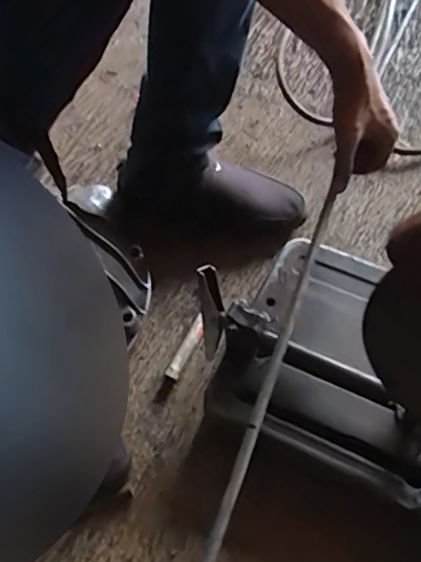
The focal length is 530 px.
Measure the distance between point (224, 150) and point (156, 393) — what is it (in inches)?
16.38

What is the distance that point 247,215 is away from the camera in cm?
72.6

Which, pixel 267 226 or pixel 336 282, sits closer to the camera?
pixel 336 282

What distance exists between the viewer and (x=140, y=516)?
59.3 cm

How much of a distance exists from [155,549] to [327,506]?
223mm

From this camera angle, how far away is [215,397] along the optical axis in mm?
583

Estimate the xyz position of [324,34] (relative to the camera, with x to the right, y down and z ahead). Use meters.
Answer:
(0.106, -0.227, 0.504)

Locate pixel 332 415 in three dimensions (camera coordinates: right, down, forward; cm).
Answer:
(13.4, 14.7, 56.9)

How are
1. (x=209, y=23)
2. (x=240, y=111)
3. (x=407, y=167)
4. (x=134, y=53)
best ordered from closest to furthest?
(x=209, y=23)
(x=407, y=167)
(x=240, y=111)
(x=134, y=53)

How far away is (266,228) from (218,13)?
0.886ft

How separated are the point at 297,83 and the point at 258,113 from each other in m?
0.101

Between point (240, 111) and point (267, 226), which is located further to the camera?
point (240, 111)

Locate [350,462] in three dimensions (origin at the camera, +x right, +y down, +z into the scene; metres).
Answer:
(0.146, 0.189, 0.538)

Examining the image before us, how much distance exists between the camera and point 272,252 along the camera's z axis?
2.460 ft

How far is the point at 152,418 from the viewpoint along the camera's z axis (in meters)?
0.649

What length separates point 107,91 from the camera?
3.109 ft

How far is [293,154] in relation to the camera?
850 millimetres

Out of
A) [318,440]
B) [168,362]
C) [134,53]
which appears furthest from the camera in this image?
[134,53]

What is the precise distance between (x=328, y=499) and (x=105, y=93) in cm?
74.3

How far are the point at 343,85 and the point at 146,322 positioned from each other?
378 mm

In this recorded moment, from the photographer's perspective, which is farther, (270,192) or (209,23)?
(270,192)

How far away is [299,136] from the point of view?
2.853 ft

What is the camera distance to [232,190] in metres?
0.733
